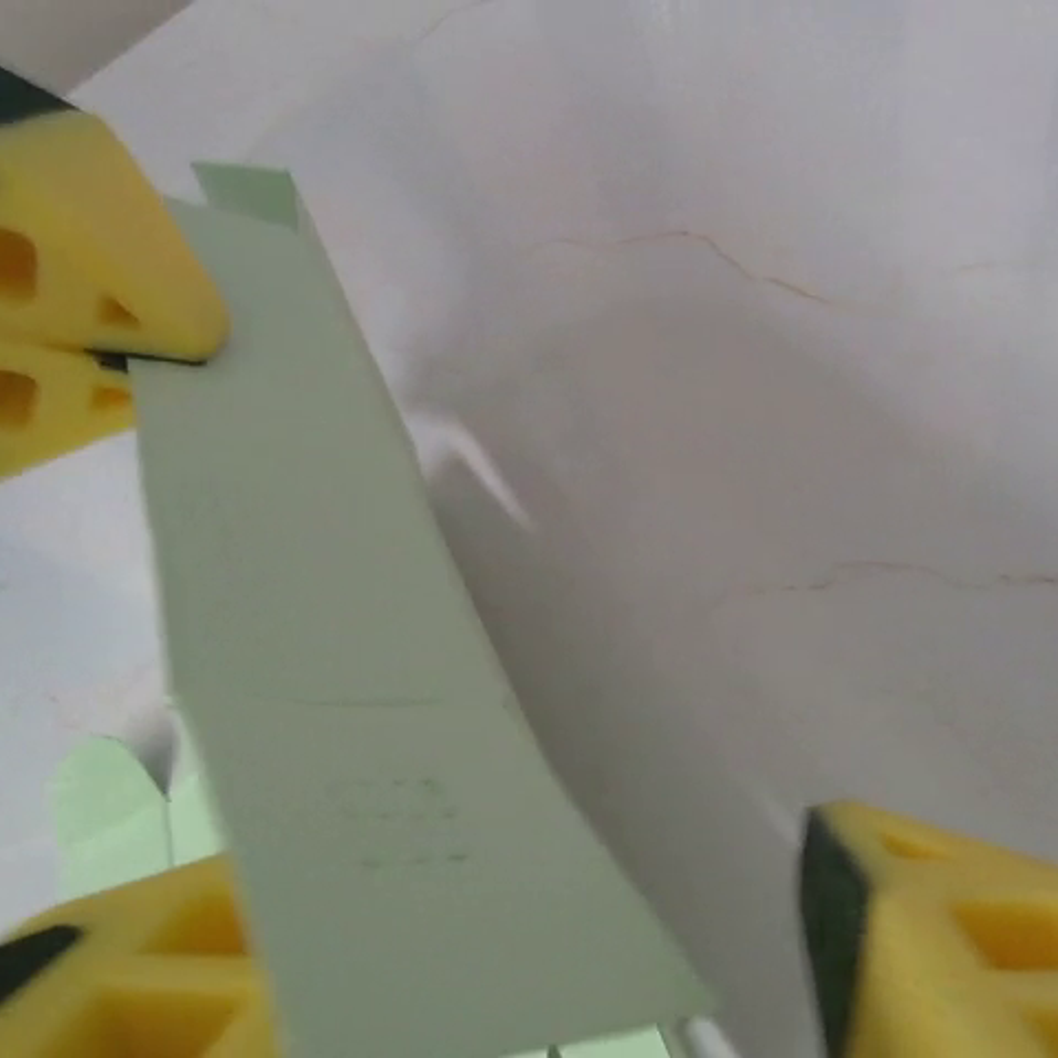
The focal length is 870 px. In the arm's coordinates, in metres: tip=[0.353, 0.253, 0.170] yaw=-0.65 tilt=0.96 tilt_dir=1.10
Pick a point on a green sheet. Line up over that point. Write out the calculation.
Green sheet: at (389, 688)
Going straight down, the gripper lands at: (772, 914)
Error right in the image ≈ -0.022 m
Error up in the image ≈ 0.014 m
Image right, in the arm's axes = (cos(yaw), sin(yaw)) = (cos(-0.65), sin(-0.65)) = (0.796, -0.605)
Image up, in the arm's axes = (-sin(yaw), cos(yaw)) = (0.605, 0.796)
Move = error right · image right + error up · image up = -0.022 · (0.796, -0.605) + 0.014 · (0.605, 0.796) = (-0.009, 0.024) m
New position = tip + move = (0.353, 0.253) + (-0.009, 0.024) = (0.344, 0.277) m
Length of the move = √((-0.009)² + 0.024²) = 0.026 m
Lined up to begin with (within 0.02 m)? 0.026 ≥ 0.02, so no
